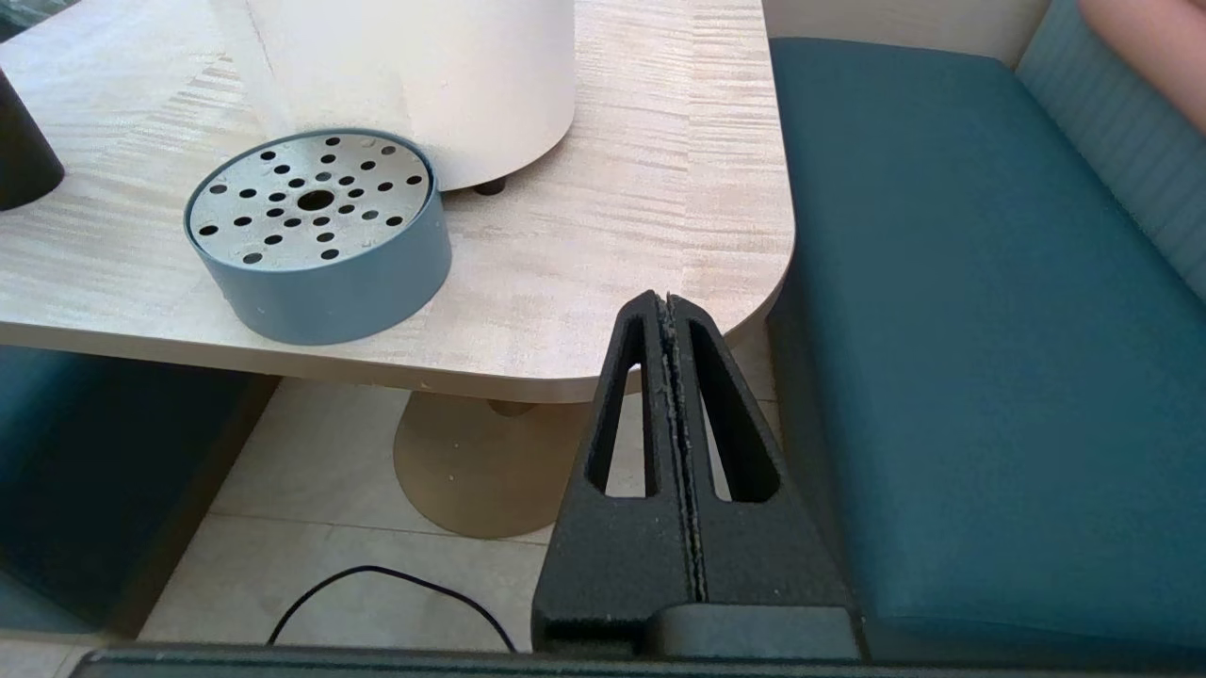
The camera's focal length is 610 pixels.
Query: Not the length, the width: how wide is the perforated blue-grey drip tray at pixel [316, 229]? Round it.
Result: Around 0.11 metres, I'd say.
